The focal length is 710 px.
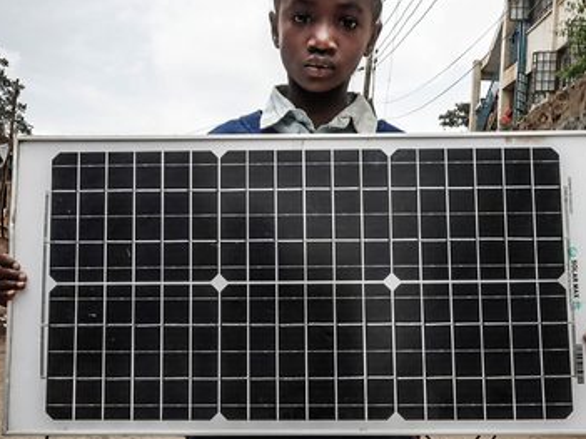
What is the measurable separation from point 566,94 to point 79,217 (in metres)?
7.65

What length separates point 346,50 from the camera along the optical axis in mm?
1754

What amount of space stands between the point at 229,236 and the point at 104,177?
31 cm

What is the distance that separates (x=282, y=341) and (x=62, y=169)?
1.97 ft

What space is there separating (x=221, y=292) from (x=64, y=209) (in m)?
0.38

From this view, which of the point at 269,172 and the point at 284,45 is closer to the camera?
the point at 269,172

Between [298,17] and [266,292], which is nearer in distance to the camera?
[266,292]

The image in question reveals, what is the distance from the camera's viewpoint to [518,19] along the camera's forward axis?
1014 inches

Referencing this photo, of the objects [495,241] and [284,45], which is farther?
[284,45]

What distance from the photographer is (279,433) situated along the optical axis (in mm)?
1434

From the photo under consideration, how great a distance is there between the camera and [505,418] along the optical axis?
147 centimetres

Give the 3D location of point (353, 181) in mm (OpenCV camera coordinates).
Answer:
(126, -83, 1536)

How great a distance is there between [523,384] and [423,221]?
1.28 feet

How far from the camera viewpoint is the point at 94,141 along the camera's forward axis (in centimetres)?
152

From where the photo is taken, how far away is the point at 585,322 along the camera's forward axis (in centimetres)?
150

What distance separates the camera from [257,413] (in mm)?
1445

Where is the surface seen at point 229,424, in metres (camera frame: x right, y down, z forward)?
(-0.13, 0.42, 1.44)

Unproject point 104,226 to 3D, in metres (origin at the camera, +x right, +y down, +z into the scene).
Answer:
(-0.41, 0.01, 1.51)

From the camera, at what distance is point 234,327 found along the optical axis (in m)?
1.49

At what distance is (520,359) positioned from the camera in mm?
1490

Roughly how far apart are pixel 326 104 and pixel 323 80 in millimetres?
120
